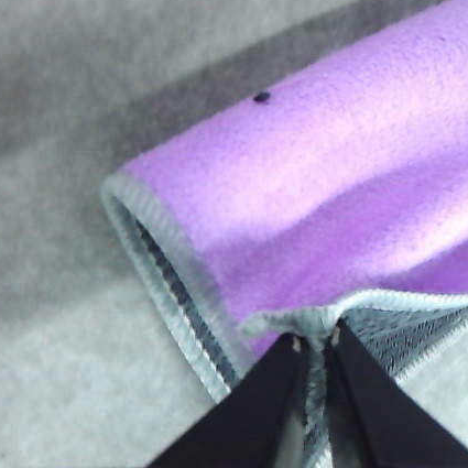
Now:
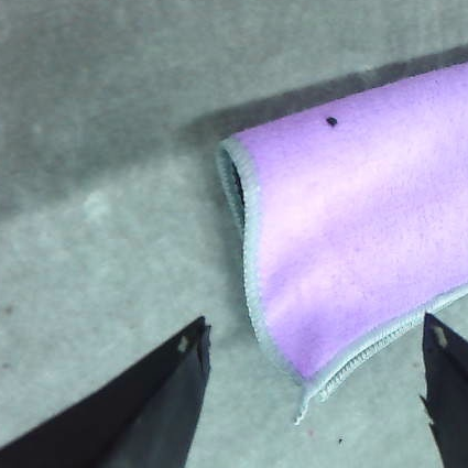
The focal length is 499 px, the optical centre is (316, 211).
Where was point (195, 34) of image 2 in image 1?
[44, 17]
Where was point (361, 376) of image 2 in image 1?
hidden
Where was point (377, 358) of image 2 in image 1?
hidden
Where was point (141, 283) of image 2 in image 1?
[7, 398]
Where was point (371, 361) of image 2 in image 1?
hidden
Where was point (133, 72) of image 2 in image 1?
out of view
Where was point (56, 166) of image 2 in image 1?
out of view
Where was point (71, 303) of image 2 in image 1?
out of view
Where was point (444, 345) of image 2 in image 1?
on the gripper
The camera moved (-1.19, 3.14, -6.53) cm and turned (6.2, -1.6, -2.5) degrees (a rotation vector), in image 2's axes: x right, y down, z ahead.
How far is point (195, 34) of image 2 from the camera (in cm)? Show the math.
Match in image 1: (44, 17)
Lens distortion: small
Corrected for the turn = (44, 17) rotated by (-6.2, 1.6, 2.5) degrees = (78, 68)
Parallax in x = 78 - 195 = -117 px
Pixels from centre = 78 - 316 = -238 px
Depth = (focal length × move right - pixels from centre × move ahead) / parallax = (499 × (-1.19) - (-238) × (-6.53)) / (-117) = (-593.81 - 1554.14) / (-117) = -2147.95 / (-117) = 18.4 cm
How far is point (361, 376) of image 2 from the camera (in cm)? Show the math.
Match in image 1: hidden, so can't triangulate
Estimated depth ≈ 26.4 cm
